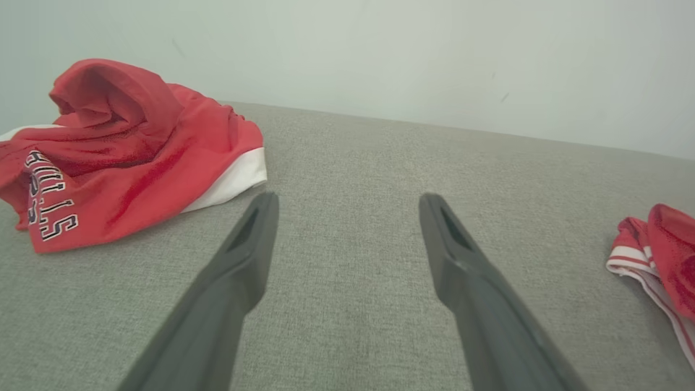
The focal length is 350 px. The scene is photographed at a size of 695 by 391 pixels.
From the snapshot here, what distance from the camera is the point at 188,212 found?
0.26 metres

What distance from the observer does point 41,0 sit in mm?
556

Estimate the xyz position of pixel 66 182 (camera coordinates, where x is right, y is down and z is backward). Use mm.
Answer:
(-181, -8, -215)

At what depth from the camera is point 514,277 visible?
240mm

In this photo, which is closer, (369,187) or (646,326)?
(646,326)

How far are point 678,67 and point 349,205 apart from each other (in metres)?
0.68

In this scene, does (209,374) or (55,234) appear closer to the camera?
(209,374)

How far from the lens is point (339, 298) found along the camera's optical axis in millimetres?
215

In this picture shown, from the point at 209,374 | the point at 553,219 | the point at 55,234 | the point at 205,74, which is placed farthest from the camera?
the point at 205,74

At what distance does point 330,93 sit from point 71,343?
0.54 metres

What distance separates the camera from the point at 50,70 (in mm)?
620

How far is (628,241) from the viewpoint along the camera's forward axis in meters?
0.26

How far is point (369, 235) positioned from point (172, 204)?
14.2cm

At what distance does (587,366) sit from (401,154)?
9.20 inches

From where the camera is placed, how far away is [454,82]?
0.61 metres

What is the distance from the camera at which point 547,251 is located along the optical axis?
0.26m

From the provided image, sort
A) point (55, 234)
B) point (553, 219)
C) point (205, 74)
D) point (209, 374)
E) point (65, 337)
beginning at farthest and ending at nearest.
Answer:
point (205, 74)
point (553, 219)
point (55, 234)
point (65, 337)
point (209, 374)

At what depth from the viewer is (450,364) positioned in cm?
19.1

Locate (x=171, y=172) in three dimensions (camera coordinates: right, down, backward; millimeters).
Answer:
(-135, -18, -263)

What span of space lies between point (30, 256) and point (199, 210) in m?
0.11

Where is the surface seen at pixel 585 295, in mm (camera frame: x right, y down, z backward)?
(158, 67, -234)

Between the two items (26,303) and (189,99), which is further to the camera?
(189,99)

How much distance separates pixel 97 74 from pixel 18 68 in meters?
0.66
